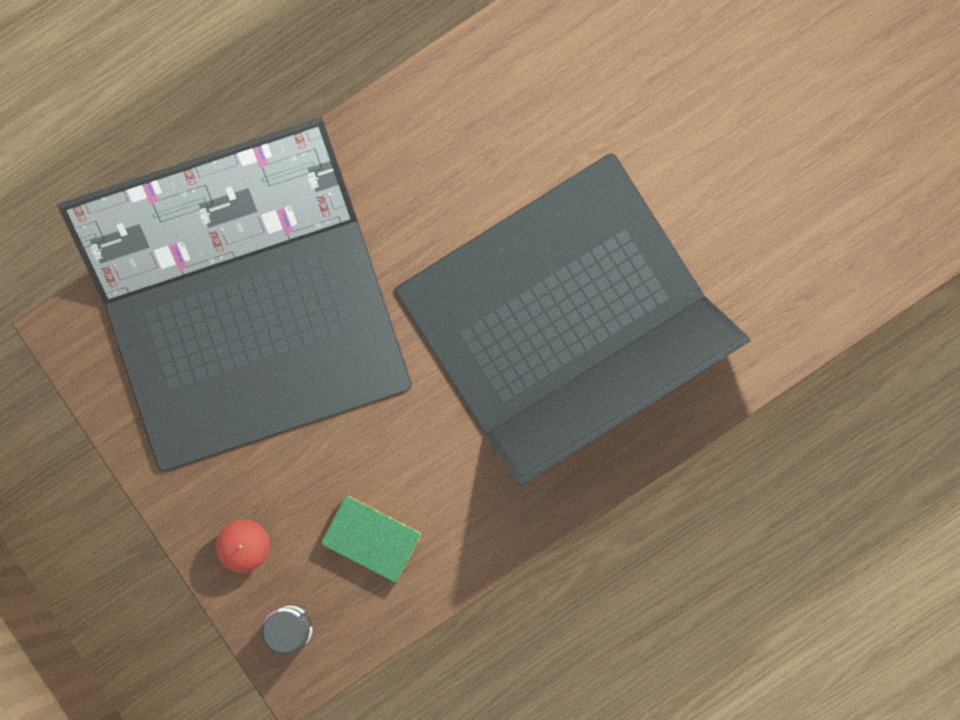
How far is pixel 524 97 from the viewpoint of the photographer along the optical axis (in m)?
4.249

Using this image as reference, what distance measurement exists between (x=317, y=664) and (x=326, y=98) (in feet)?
3.659

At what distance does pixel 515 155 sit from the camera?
424.5cm

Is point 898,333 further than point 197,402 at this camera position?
Yes

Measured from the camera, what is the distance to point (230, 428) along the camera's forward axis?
165.98 inches

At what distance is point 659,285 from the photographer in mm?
4223

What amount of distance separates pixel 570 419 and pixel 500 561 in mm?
245

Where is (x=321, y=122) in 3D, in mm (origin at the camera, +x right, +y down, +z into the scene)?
(-204, -306, 4052)

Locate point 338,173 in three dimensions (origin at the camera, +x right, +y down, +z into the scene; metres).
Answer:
(-0.186, -0.245, 4.141)

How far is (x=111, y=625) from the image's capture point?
4.928m

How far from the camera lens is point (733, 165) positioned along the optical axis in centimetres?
424.4

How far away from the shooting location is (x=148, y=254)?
4.165 meters

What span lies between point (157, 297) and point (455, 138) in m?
0.454

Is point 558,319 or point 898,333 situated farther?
point 898,333

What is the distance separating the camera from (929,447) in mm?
4940

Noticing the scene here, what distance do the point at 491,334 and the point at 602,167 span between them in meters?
0.270
